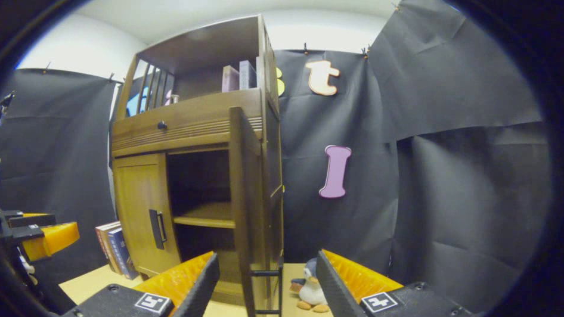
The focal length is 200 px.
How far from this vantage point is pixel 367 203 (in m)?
0.96

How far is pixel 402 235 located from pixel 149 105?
1467 millimetres

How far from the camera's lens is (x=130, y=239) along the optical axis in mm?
478

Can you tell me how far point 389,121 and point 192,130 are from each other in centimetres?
96.4

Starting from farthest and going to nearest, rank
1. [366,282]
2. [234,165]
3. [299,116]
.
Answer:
[299,116]
[234,165]
[366,282]

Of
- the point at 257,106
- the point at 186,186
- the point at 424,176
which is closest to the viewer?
the point at 257,106

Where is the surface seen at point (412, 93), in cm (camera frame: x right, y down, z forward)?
(58.3, -35.1, 65.9)

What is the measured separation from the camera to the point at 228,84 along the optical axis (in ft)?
2.29

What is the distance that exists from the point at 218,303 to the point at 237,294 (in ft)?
0.42

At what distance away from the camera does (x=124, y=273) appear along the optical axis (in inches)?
18.23

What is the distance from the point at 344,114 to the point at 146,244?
1.16 m

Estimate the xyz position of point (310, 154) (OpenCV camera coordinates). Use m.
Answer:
(0.149, -0.025, 0.995)

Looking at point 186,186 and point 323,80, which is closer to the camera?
point 186,186

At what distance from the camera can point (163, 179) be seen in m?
0.47

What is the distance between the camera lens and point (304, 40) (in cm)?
107.4

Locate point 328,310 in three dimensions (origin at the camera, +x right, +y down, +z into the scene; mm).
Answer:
(166, 533, 407)

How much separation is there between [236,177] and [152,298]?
125mm

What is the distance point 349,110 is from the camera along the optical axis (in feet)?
3.33

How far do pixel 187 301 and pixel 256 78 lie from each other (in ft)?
2.71

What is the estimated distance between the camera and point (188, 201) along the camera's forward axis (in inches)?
28.42

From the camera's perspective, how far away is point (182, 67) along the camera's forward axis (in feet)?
2.69

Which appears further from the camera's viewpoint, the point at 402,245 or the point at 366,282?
the point at 402,245

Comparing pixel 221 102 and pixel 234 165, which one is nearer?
pixel 234 165
